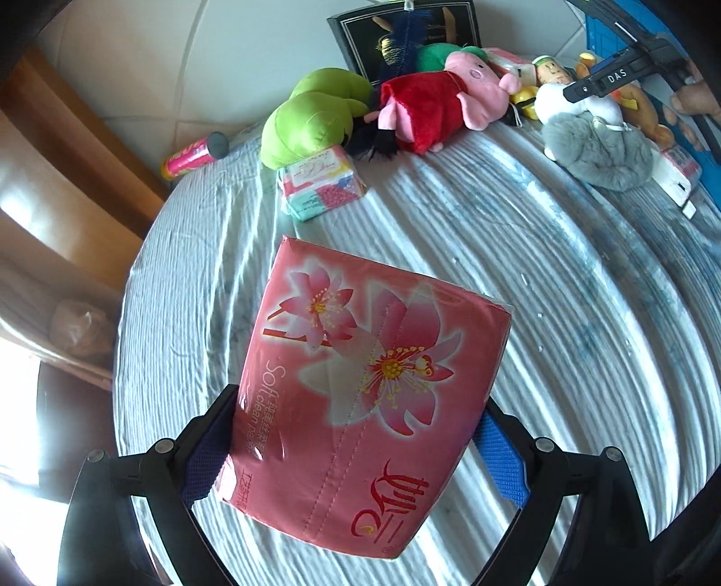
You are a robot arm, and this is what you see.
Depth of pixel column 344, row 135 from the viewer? 302 millimeters
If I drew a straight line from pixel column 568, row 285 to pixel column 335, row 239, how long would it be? 236 millimeters
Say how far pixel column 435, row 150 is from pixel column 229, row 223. 302 millimeters
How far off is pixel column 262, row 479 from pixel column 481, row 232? 256 millimeters
